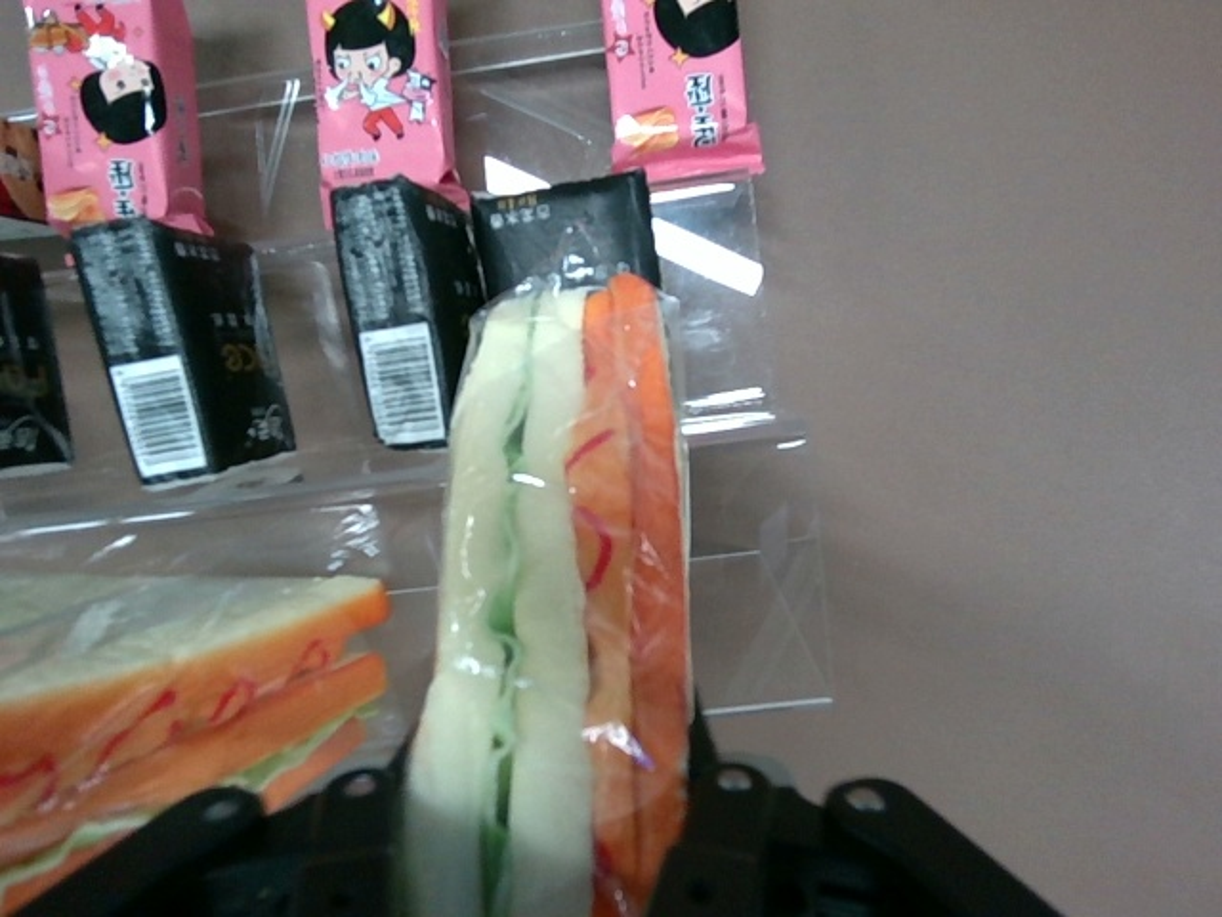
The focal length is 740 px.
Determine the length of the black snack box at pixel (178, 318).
7.1 cm
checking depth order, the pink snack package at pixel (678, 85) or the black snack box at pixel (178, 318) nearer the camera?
the black snack box
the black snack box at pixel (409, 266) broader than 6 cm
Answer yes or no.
no
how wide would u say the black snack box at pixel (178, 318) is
5.1 cm
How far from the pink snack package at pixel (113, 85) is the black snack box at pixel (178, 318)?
13.8 cm
